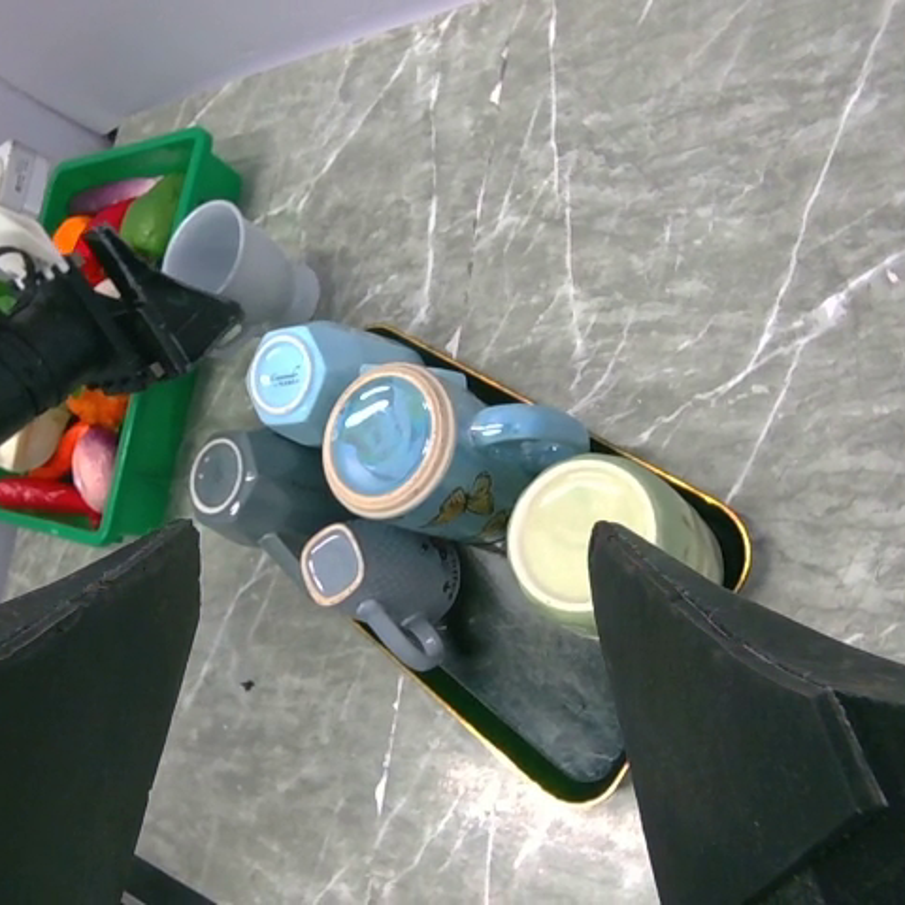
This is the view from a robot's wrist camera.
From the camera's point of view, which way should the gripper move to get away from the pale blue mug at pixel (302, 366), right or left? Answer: right
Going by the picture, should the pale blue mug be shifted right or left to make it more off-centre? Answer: left
